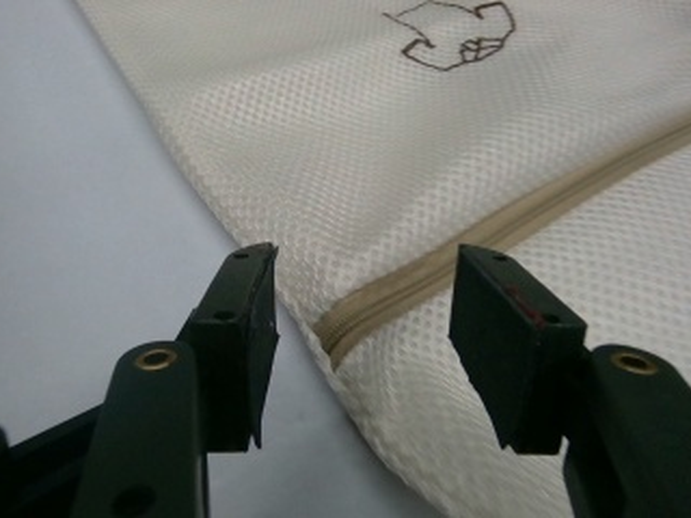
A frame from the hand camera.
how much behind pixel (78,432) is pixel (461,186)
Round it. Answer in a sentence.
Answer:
Pixel (461,186) is 12 centimeters farther back.
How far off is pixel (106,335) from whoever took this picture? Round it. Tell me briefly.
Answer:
About 15 centimeters.
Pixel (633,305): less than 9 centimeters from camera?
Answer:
no
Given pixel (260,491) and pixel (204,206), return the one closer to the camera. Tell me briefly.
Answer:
Pixel (260,491), it seems.
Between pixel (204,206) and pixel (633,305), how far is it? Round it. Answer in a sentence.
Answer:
I get 16 centimeters.
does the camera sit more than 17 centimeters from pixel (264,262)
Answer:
no
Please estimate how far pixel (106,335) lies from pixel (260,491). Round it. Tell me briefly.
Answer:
Best guess: 7 centimeters.
